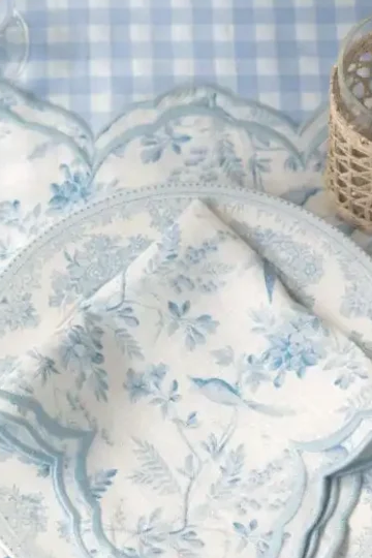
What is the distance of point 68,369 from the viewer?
0.74m

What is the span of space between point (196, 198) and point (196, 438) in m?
0.16

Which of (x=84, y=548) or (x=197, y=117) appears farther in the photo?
(x=197, y=117)

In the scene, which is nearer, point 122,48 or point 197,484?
point 197,484

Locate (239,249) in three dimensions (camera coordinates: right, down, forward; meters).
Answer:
(0.03, -0.02, 0.77)

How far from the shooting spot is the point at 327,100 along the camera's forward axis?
857 millimetres

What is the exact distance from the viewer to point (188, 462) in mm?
737

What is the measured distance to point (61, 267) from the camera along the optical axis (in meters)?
0.79

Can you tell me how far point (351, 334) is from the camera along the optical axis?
0.77 metres

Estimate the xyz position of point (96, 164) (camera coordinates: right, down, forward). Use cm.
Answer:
(-6, -8, 84)

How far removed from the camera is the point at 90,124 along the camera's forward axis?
85cm

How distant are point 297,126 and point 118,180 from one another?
131mm

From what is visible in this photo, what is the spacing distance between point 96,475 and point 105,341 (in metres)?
0.08

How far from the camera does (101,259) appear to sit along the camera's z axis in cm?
79

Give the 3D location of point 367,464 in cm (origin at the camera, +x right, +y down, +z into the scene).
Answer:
(11, 11, 72)

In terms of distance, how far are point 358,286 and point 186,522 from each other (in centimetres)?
18

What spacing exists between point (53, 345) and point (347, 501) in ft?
0.64

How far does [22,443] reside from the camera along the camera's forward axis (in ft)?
2.38

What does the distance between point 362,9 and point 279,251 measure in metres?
0.21

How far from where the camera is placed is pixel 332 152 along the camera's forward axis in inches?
30.4
